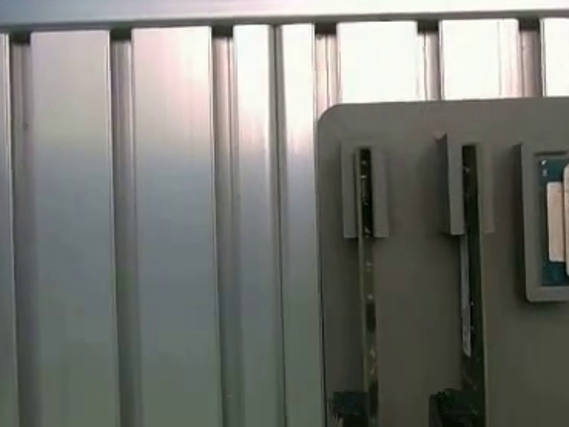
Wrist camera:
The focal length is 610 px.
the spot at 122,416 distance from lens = 0.244 m
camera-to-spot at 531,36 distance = 0.229 m
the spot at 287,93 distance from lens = 0.237 m
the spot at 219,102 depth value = 0.243 m
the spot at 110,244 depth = 0.244 m
